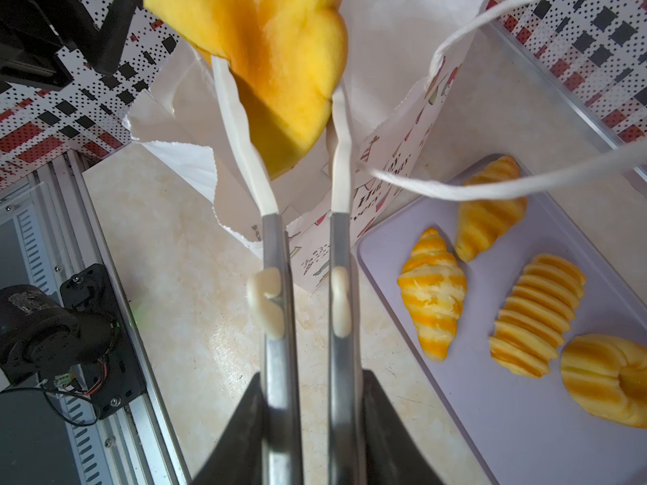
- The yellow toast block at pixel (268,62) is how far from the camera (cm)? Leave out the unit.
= 10.7
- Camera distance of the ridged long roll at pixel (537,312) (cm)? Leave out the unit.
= 33.5
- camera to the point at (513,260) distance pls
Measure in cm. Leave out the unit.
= 38.4
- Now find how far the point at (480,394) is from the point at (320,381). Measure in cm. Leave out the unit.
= 19.8
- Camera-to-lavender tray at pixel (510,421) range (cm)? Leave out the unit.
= 34.2
